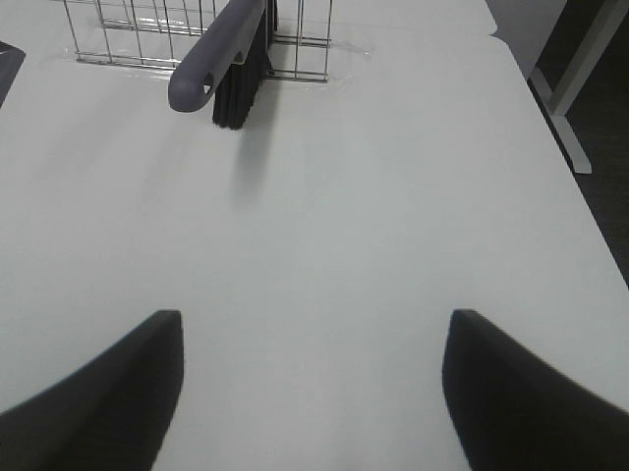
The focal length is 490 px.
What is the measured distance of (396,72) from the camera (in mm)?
626

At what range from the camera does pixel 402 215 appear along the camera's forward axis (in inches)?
18.28

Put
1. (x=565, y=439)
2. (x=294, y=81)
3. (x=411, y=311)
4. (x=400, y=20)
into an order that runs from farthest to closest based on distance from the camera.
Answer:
(x=400, y=20) > (x=294, y=81) > (x=411, y=311) > (x=565, y=439)

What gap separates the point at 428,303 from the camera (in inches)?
15.80

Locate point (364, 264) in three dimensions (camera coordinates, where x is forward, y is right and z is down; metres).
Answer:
(0.422, 0.043, 0.040)

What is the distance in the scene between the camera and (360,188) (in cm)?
48.3

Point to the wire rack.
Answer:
(148, 35)

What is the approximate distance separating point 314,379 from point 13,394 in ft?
0.658

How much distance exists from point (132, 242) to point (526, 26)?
3.620 feet

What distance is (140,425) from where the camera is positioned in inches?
3.65

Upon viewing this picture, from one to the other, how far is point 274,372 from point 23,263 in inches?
8.70

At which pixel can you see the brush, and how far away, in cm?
(222, 54), 38.3 cm

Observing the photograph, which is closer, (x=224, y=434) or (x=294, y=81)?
(x=224, y=434)

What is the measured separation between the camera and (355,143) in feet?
1.733

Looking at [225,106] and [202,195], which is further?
[225,106]

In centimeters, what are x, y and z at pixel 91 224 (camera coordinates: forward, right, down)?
(42.7, -19.2, 0.5)

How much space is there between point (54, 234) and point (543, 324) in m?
0.409

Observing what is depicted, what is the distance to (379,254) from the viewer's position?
16.97 inches

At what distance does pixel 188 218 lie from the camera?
0.441 metres

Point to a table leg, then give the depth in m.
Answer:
(574,88), 1.436 m
